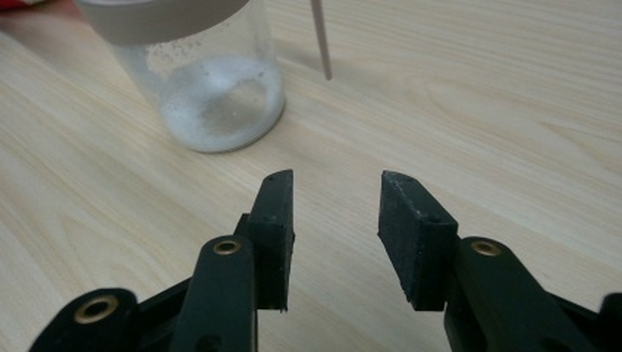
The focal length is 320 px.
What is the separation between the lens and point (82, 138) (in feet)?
0.698

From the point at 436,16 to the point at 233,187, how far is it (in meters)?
0.204

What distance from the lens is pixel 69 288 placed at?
0.156m

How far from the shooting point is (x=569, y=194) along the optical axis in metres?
0.156

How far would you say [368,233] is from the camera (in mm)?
155

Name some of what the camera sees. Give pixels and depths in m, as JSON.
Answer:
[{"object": "jar", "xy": [209, 88], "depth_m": 0.156}]

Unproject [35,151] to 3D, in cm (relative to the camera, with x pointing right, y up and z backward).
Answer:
(-18.3, 1.6, -21.1)

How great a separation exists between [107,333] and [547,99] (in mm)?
235

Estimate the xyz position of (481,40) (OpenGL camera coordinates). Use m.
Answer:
(0.122, 0.097, -0.226)

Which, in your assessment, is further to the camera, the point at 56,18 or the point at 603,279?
the point at 56,18

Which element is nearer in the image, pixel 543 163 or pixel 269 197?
pixel 269 197

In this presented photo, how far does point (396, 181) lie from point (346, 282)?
7.0cm

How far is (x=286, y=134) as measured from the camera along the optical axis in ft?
0.643

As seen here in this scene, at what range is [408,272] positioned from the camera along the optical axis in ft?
0.253

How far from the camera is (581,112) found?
182 millimetres

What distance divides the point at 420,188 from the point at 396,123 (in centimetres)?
11.3

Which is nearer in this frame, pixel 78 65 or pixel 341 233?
pixel 341 233

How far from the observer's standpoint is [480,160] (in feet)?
0.562
